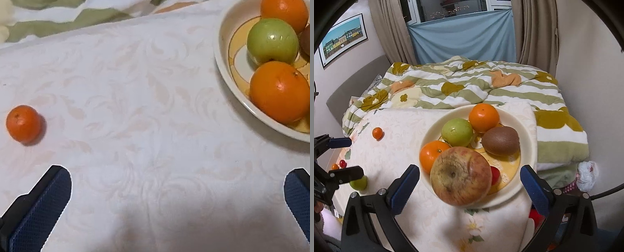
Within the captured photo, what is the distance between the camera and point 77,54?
0.906 ft

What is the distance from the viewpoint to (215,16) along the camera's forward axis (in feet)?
0.955

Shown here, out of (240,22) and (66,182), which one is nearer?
(66,182)

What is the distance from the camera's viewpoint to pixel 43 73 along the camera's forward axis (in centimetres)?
27.0

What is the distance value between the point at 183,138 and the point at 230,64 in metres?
0.093

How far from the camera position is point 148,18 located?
0.298m

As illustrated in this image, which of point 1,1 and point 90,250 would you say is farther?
point 1,1

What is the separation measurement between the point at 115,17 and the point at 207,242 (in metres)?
0.446

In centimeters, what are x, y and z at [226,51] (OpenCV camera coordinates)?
(7.4, -7.7, 25.0)

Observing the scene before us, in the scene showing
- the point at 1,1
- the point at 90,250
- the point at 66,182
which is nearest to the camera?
the point at 66,182

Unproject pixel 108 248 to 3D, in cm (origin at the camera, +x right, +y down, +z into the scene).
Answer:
(-4.1, 10.4, 19.6)

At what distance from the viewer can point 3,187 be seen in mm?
220

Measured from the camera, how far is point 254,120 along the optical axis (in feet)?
0.763

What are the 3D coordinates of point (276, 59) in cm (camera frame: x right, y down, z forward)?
(11.4, -6.1, 21.3)

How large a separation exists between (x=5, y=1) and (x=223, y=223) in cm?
72.2

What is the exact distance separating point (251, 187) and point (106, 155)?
133mm

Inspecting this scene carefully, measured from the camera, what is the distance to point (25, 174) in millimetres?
225

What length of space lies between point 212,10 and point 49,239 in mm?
330

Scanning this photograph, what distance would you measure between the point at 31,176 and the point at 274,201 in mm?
225

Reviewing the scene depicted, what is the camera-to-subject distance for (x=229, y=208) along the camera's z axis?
0.202 m

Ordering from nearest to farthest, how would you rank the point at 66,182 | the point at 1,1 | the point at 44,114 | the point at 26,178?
the point at 66,182 < the point at 26,178 < the point at 44,114 < the point at 1,1

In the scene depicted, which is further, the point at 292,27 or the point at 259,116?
the point at 292,27

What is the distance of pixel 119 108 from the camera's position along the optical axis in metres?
0.246
